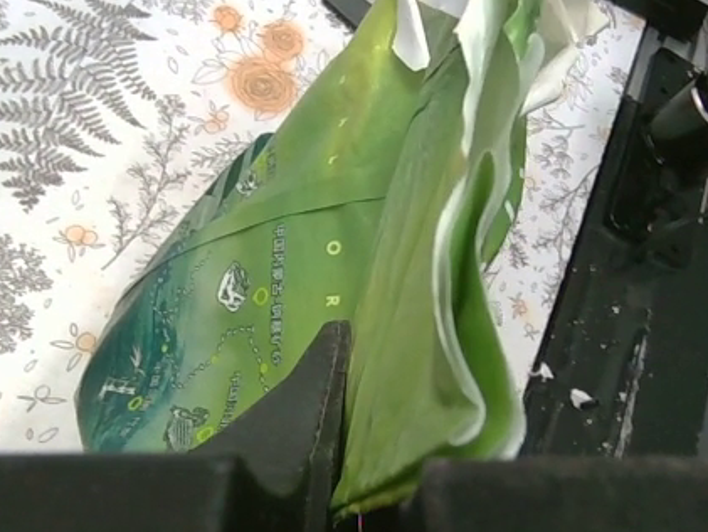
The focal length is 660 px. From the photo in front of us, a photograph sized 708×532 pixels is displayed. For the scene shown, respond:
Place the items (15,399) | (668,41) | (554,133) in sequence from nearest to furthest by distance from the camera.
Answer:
1. (15,399)
2. (554,133)
3. (668,41)

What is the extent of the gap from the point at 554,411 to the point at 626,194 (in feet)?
0.59

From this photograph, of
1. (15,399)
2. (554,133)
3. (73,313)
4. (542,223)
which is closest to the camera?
(15,399)

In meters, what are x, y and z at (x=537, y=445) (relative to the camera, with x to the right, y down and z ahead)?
(0.109, 0.107, 0.392)

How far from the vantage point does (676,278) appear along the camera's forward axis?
470 millimetres

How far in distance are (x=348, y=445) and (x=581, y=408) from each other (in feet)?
1.17

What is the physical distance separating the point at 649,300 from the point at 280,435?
430 mm

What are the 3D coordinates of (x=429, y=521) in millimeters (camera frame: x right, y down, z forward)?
(4, 12, 32)

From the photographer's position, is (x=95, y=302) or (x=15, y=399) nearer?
(x=15, y=399)

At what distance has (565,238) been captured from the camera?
45.4cm

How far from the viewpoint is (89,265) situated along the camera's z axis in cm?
35.3

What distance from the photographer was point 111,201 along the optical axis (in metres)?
0.37

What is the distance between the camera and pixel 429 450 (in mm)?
75

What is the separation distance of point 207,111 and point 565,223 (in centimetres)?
25.3

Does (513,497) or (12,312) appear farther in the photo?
(12,312)

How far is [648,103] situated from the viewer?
52.2 centimetres

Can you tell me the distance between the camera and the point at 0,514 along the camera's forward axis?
0.03 m

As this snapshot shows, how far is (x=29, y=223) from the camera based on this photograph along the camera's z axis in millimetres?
352

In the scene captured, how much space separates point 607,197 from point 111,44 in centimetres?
35.6

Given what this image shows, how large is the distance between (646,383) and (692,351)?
4.9 cm

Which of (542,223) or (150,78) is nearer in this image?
(150,78)

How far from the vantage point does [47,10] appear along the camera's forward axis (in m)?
0.40

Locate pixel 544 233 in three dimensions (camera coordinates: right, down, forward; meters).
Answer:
(0.130, -0.022, 0.451)
